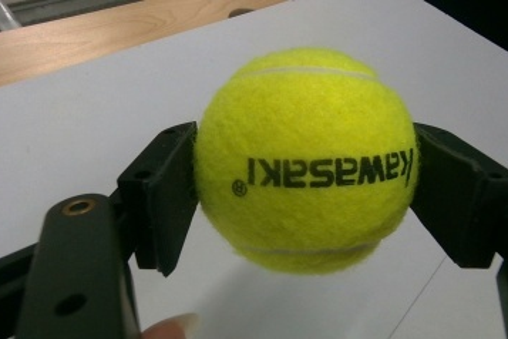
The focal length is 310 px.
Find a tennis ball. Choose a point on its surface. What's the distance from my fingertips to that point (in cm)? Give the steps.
Where the fingertips would meet: at (295, 157), depth ≈ 10.8 cm
Tennis ball: at (305, 163), depth ≈ 6.2 cm
Ahead = object depth - fingertip depth = 6.2 - 10.8 = -4.6 cm
Right of the fingertips ≈ 0.0 cm
Down from the fingertips ≈ 0.3 cm
Straight-line distance = √(ahead² + right² + down²) = √((-4.6)² + 0.0² + 0.3²) = 4.6 cm
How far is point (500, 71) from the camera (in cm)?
37.6
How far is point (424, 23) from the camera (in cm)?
40.8
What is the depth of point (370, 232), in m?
0.071
